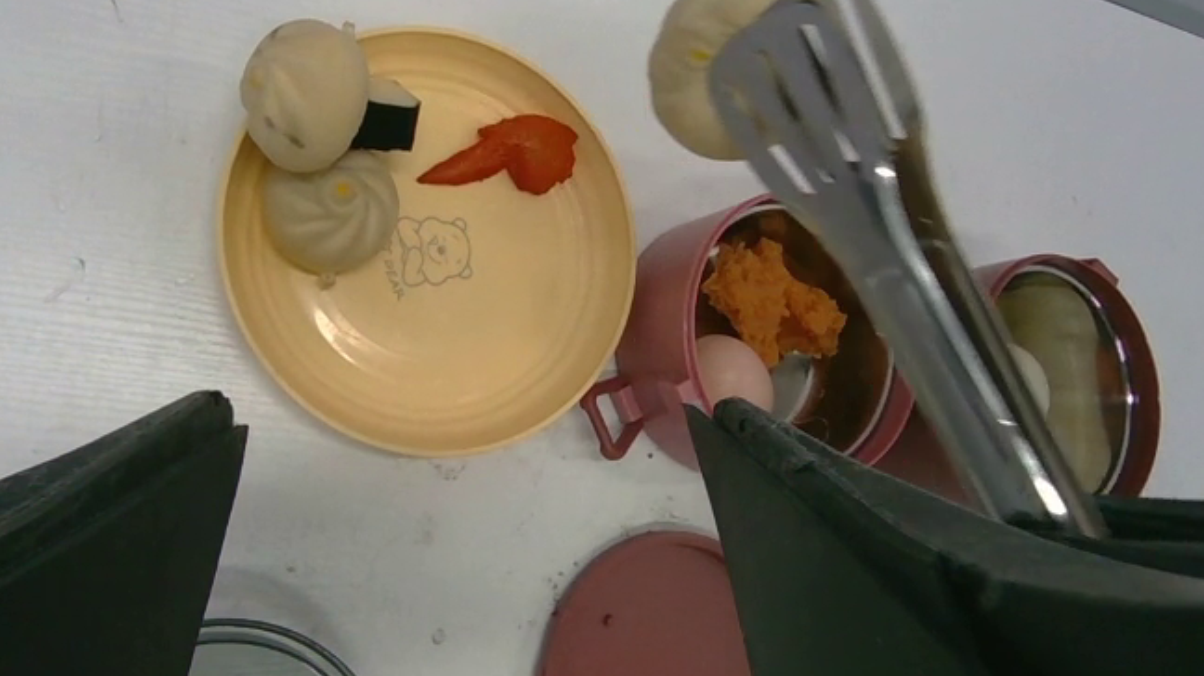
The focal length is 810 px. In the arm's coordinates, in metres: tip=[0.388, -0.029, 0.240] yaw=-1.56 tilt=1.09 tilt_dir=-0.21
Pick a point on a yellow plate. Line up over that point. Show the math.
Yellow plate: at (439, 355)
Going straight down, the gripper lands at: (294, 430)
Gap right in the picture ≈ 0.065 m
Gap up in the picture ≈ 0.036 m
Picture right, in the arm's axes = (cos(yaw), sin(yaw)) = (cos(-1.56), sin(-1.56)) = (0.011, -1.000)
Picture up, in the arm's axes = (-sin(yaw), cos(yaw)) = (1.000, 0.011)
Move = gap right × picture right + gap up × picture up = 0.065 × (0.011, -1.000) + 0.036 × (1.000, 0.011) = (0.037, -0.065) m
New position = tip + move = (0.388, -0.029) + (0.037, -0.065) = (0.425, -0.094) m
Distance to move = √(0.037² + (-0.065)²) = 0.075 m
Lined up to begin with (within 0.02 m)? 0.075 ≥ 0.02, so no
